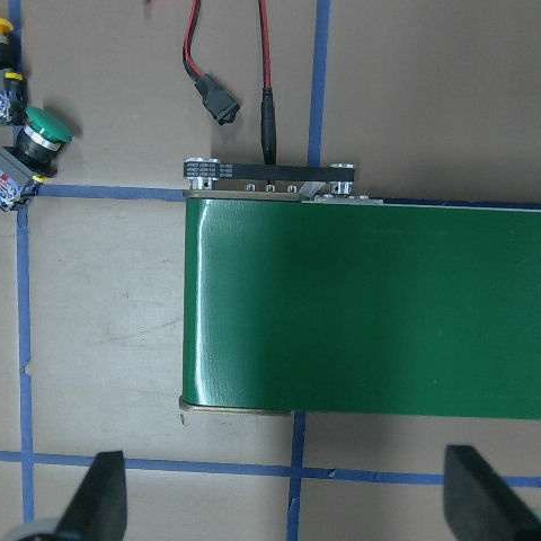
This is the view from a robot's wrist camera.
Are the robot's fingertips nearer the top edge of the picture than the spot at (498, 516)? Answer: Yes.
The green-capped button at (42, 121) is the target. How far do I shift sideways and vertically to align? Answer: Left by 163 mm and up by 144 mm.
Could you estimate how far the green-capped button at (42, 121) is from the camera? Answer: 394 mm.
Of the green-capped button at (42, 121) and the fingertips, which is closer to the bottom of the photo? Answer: The fingertips.
